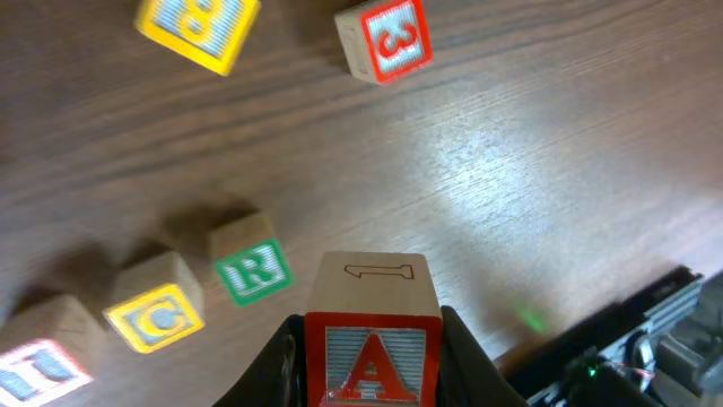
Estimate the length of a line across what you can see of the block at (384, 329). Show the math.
True size ≈ 3.0 cm
Edges: (305, 329), (441, 329)
Size in the image = 441 - 305 = 136 px
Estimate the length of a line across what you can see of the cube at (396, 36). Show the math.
True size ≈ 3.9 cm
Edges: (344, 52), (426, 27)
Size in the image = sqrt((426 - 344)^2 + (52 - 27)^2) = 86 px
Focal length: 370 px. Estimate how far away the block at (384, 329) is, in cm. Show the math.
Depth = focal length * true size / size in the image = 370 * 3.0 / 136 = 8.2 cm
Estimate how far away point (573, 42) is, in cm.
23.5
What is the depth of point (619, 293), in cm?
40.3
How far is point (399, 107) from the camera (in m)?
0.204
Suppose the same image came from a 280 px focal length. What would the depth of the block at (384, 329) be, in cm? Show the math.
Depth = focal length * true size / size in the image = 280 * 3.0 / 136 = 6.2 cm
